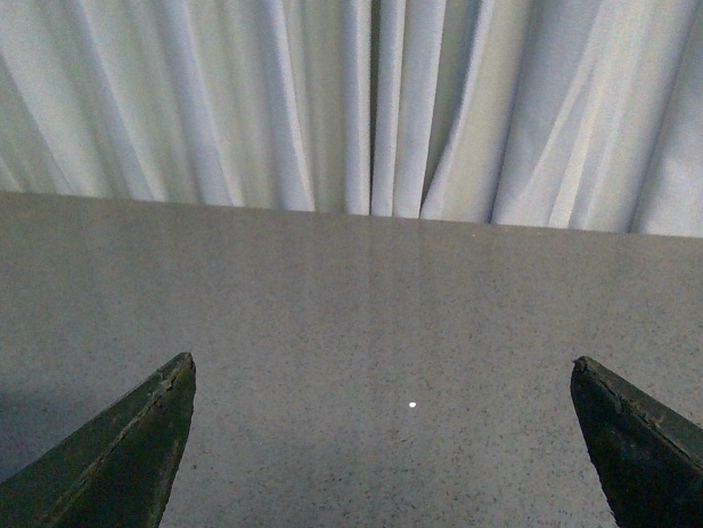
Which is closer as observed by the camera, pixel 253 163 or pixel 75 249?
pixel 75 249

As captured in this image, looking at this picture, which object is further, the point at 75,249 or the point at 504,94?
the point at 75,249

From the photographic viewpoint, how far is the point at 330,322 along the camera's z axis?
18.90 inches

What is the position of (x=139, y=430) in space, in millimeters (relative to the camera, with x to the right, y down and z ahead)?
(-35, 28, 75)

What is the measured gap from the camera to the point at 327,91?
624 millimetres

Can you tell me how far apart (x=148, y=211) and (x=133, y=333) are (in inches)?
12.42

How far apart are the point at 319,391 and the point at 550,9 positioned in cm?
46.5

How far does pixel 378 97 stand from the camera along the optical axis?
1.932 feet

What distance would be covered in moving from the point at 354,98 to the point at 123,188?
1.457ft

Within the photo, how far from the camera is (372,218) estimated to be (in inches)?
26.95

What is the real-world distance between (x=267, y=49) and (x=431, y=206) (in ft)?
1.003

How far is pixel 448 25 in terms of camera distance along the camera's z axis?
52.4cm

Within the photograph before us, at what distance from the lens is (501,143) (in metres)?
0.606

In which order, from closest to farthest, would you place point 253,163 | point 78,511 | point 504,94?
point 78,511
point 504,94
point 253,163

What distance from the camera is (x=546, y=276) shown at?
1.786 feet

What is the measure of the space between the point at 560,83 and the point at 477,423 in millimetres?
390

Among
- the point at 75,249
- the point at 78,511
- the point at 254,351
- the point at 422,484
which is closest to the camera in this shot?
the point at 78,511

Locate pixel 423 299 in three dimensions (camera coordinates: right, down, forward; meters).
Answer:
(0.081, 0.040, 0.512)

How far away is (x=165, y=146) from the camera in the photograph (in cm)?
71.7

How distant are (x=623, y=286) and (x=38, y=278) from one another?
70.8 centimetres

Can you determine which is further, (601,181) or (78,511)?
(601,181)

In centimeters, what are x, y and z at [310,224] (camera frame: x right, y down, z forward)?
(-6.1, -5.9, 67.6)

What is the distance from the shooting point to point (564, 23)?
0.483 meters
